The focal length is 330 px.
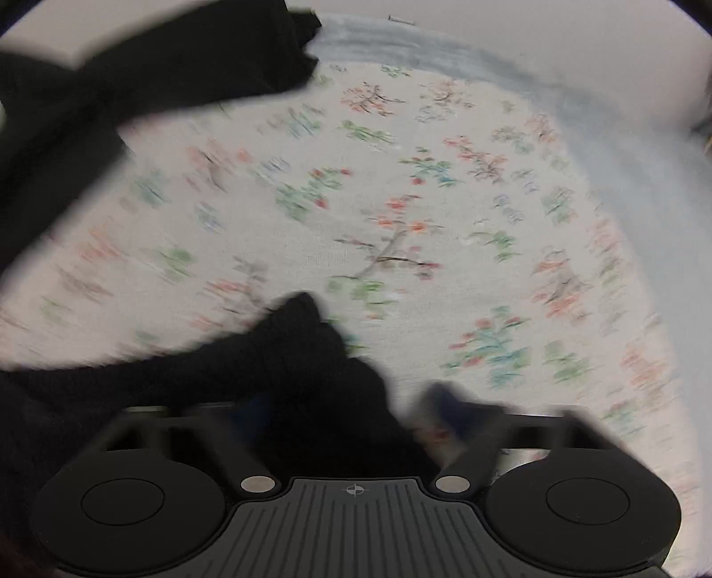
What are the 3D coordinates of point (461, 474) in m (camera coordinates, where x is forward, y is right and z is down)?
(0.060, 0.021, 0.034)

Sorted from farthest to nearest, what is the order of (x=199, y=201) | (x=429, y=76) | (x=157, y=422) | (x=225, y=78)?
(x=429, y=76)
(x=225, y=78)
(x=199, y=201)
(x=157, y=422)

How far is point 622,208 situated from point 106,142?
50.9 cm

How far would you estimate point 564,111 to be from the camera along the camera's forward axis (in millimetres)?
358

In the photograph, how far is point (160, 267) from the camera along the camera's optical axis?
0.155 m

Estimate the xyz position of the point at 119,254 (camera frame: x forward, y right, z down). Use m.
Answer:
(0.154, -0.139, -0.031)

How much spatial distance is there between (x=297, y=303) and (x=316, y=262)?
26 millimetres

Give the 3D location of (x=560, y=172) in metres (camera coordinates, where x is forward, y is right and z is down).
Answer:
(0.268, 0.199, -0.134)

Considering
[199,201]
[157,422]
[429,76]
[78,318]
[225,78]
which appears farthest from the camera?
[429,76]

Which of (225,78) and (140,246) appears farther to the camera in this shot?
(225,78)

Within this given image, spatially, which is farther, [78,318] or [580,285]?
[580,285]

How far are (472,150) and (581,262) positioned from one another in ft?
0.408

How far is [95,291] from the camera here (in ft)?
0.470

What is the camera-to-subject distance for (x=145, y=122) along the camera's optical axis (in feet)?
0.651

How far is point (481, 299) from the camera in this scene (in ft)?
0.577

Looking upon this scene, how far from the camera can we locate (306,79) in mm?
242

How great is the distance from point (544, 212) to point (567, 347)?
113 mm

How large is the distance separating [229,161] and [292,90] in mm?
102

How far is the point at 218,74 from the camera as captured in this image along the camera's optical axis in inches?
8.95

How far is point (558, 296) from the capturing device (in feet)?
0.619

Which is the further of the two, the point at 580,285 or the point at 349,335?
the point at 580,285

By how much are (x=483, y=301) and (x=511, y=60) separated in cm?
50.8

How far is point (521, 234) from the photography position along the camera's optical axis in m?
0.206
